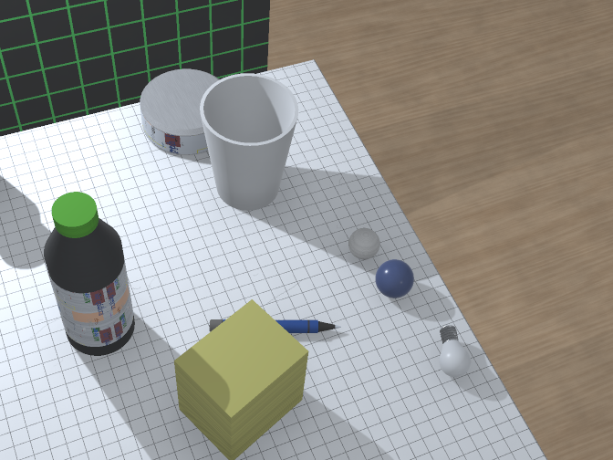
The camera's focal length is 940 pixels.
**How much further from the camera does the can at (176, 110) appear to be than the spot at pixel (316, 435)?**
141 millimeters

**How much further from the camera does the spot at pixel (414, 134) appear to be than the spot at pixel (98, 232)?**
1122 millimeters

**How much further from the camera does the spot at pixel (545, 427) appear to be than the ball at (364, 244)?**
637 millimeters

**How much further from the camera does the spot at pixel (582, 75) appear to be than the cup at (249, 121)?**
1063 millimeters

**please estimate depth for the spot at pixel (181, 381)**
690 millimeters

